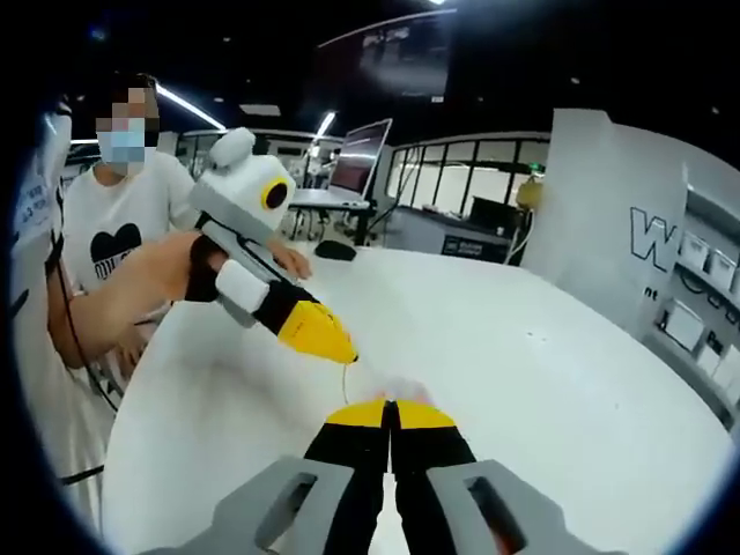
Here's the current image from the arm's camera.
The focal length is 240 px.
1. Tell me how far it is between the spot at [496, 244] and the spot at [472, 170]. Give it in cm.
234.1cm
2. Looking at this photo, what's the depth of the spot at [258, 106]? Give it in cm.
330.7cm
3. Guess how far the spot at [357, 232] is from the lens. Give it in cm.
81.6cm
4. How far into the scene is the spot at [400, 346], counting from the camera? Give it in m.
0.305m
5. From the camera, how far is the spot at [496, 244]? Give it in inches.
91.3in
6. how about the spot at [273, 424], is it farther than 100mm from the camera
yes
